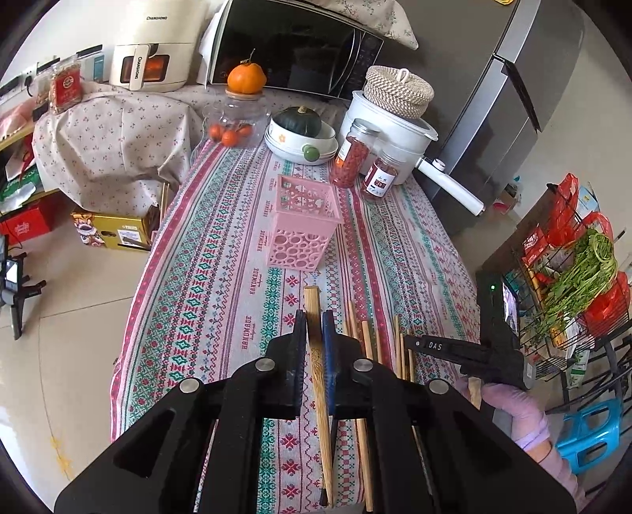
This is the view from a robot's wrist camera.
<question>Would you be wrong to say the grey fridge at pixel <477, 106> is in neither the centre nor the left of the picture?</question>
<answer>no</answer>
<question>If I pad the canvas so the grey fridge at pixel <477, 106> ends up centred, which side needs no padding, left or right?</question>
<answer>left</answer>
